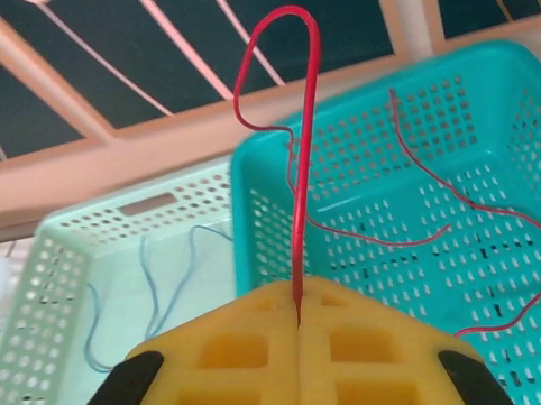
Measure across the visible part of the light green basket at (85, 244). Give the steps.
Physical size ~ 15.6 cm
Opposite edges: (37, 232), (150, 318)
Size in pixels = sqrt((150 - 37)**2 + (318 - 232)**2) = 142 px
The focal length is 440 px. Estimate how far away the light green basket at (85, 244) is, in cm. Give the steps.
Depth = focal length * physical size / size in pixels = 440 * 15.6 / 142 = 48.3 cm
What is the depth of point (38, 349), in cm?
42.9
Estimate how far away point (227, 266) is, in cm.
45.1
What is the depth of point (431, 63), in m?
0.371
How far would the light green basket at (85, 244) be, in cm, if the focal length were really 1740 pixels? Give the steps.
Depth = focal length * physical size / size in pixels = 1740 * 15.6 / 142 = 191.2 cm
